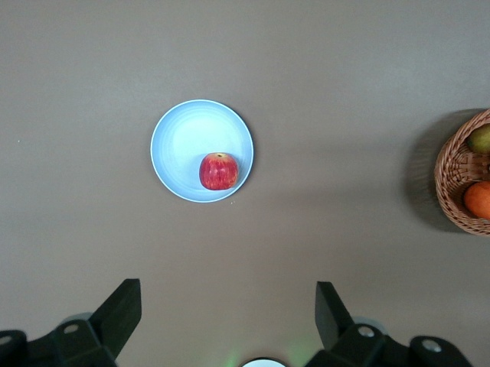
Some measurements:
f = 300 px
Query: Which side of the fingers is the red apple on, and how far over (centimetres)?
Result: Left: 4.2 cm
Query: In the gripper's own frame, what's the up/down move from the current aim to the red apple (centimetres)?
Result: Up: 5.9 cm
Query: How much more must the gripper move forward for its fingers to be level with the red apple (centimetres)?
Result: ~37.9 cm
